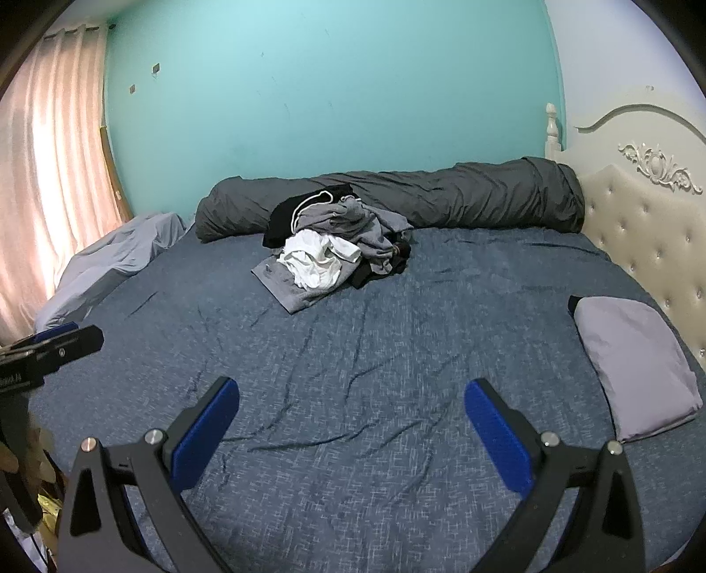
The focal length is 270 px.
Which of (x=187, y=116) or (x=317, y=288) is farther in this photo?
(x=187, y=116)

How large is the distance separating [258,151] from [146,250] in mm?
793

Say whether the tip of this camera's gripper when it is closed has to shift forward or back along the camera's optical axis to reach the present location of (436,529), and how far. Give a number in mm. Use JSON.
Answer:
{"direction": "forward", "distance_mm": 108}

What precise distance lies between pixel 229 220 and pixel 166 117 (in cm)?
103.5

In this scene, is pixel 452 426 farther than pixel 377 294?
No

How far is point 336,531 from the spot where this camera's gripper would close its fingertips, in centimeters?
28.3

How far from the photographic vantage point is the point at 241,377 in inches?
19.59

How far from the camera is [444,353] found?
1.632ft

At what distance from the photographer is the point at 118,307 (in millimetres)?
757

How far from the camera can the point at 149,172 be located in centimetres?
133.9

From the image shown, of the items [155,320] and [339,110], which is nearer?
[155,320]

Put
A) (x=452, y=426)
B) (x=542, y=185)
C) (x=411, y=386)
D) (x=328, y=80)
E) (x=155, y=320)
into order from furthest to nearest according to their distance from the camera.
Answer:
(x=328, y=80), (x=542, y=185), (x=155, y=320), (x=411, y=386), (x=452, y=426)

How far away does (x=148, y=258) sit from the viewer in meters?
1.084

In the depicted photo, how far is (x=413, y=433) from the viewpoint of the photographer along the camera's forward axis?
0.377m

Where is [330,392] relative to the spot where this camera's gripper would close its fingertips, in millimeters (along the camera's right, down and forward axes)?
(-40, 120, 328)

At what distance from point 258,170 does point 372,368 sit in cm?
127.1

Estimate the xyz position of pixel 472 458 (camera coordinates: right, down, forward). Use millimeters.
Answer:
(173, 224, 317)

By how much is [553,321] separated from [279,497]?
0.650 meters

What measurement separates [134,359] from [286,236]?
582 mm

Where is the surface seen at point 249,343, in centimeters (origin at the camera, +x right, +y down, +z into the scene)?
(-22.9, 9.0, 57.3)

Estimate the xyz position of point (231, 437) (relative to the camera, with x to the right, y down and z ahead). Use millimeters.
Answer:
(-207, 230, 393)

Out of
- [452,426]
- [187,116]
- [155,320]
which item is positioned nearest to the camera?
[452,426]

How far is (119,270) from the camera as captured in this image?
0.913 m

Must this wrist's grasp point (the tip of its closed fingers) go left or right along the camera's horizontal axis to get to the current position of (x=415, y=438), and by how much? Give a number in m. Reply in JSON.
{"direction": "right", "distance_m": 0.095}

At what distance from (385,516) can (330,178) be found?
1.224 metres

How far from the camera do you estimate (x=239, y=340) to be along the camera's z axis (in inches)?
23.04

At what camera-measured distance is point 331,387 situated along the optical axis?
465 millimetres
